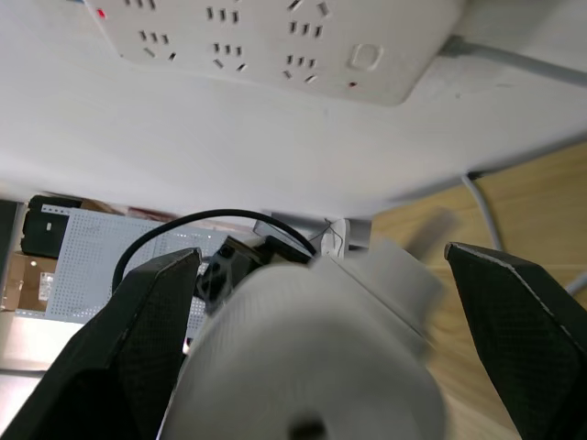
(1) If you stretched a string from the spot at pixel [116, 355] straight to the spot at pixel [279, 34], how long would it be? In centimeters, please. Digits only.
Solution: 16.9
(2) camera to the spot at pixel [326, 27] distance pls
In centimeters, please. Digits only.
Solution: 17.2
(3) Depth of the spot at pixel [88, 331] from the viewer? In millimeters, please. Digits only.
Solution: 63
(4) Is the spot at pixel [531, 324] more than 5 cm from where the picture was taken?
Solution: yes
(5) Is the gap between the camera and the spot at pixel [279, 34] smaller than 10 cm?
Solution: no
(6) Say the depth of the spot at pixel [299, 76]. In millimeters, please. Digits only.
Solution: 210
